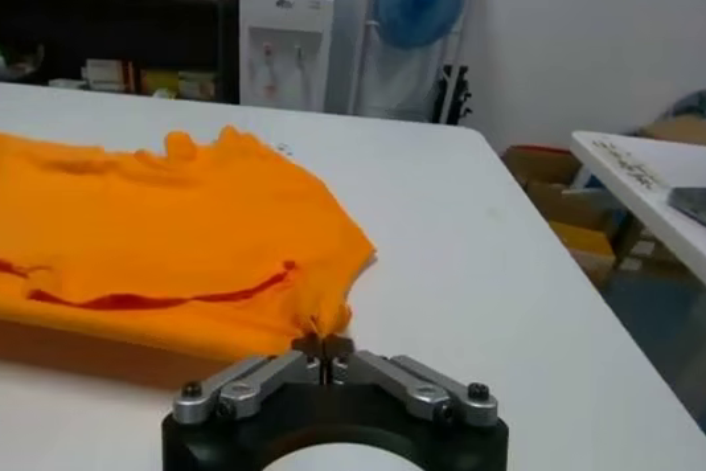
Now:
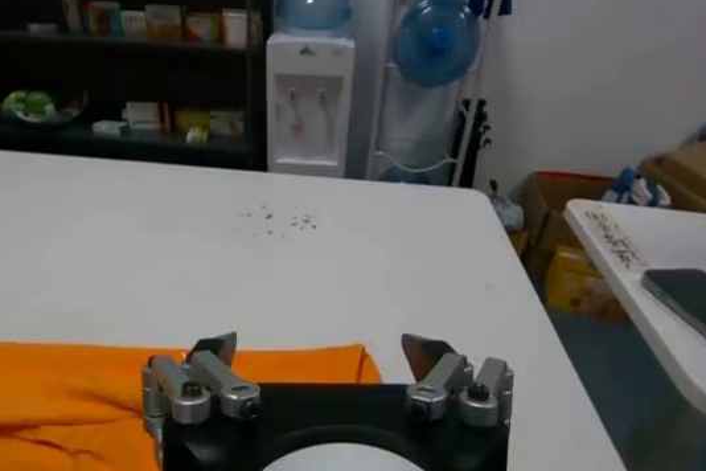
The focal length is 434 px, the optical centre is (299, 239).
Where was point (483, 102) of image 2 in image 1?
[464, 69]
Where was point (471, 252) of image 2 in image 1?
[469, 182]
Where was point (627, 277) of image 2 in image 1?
[650, 197]
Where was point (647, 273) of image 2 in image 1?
[674, 191]
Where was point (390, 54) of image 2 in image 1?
[371, 13]
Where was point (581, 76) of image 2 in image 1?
[562, 45]
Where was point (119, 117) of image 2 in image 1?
[78, 76]
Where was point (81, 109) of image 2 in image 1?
[35, 65]
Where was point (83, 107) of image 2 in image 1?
[39, 63]
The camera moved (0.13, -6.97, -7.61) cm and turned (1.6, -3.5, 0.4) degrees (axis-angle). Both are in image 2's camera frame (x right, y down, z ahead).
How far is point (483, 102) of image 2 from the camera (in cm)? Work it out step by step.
Same point in image 1: (464, 69)
Lens distortion: small
Without the rotation = (464, 69) rotated by (-1.6, 3.5, -0.4) degrees = (492, 77)
Shift in y = 77 − 102 = -25 px
Pixels from centre = 77 − 239 = -162 px
Depth = (focal length × move down − pixels from centre × move ahead) ÷ shift = (434 × (-6.97) − (-162) × (-7.61)) ÷ (-25) = (-3024.98 − 1232.82) ÷ (-25) = -4257.8 ÷ (-25) = 170.3 cm
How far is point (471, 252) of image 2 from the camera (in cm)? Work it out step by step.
Same point in image 1: (469, 182)
Lens distortion: small
Without the rotation = (469, 182) rotated by (-1.6, 3.5, -0.4) degrees = (499, 192)
Shift in y = 192 − 252 = -60 px
Pixels from centre = 192 − 239 = -47 px
Depth = (focal length × move down − pixels from centre × move ahead) ÷ shift = (434 × (-6.97) − (-47) × (-7.61)) ÷ (-60) = (-3024.98 − 357.67) ÷ (-60) = -3382.65 ÷ (-60) = 56.4 cm
